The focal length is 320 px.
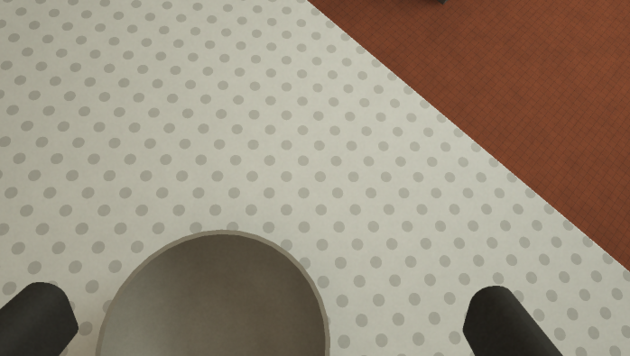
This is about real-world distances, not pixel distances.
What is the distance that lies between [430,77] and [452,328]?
3.614 ft

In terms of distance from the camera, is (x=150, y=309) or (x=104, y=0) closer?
(x=150, y=309)

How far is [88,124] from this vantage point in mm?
260

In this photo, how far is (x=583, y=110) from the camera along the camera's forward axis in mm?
1205

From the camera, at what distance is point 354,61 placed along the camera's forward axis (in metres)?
0.30

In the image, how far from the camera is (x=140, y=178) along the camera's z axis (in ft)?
0.82

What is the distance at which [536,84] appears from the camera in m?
1.22

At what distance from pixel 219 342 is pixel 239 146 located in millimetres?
149

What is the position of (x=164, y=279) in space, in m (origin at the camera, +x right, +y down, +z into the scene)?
(-0.103, 0.069, 0.214)

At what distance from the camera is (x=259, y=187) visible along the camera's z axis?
25.9cm

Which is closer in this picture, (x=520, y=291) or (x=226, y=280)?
(x=226, y=280)

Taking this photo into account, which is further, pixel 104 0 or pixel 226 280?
pixel 104 0

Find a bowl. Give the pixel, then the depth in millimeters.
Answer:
(215, 325), 222 millimeters

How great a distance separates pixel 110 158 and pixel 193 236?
112mm

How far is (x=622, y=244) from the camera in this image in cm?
106.5

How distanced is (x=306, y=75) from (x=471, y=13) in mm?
1300

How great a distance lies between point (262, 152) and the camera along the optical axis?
26.7cm

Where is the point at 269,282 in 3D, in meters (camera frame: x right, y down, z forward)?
(-0.034, 0.076, 0.229)
